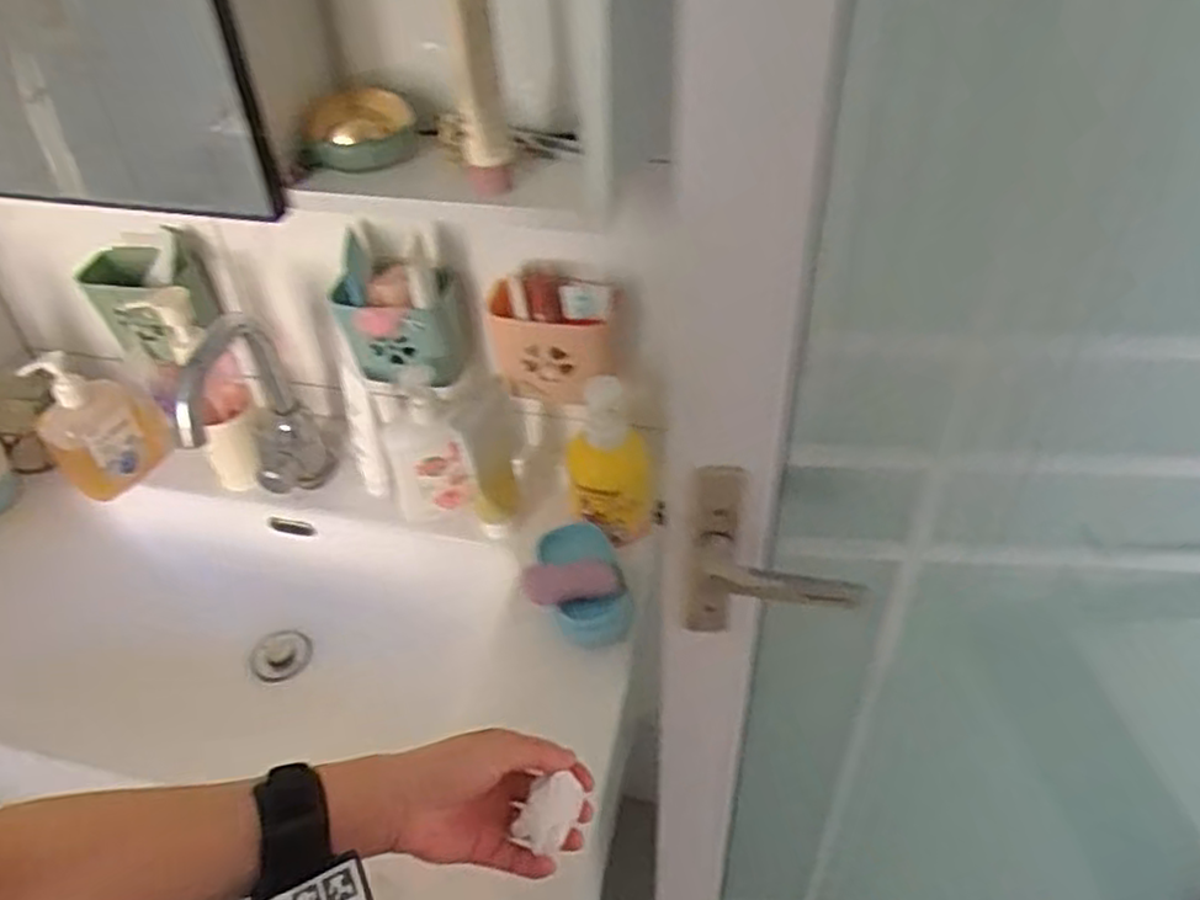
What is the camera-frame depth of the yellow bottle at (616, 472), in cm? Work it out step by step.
Edge pixels: (602, 375), (619, 547)
Actual span across the line of sight ≈ 16.8 cm
Span in the image = √((619 - 602)² + (547 - 375)²) = 173 px
Focal length ≈ 840 px
Distance = focal length × actual span / span in the image = 840 × 16.8 / 173 = 81.6 cm
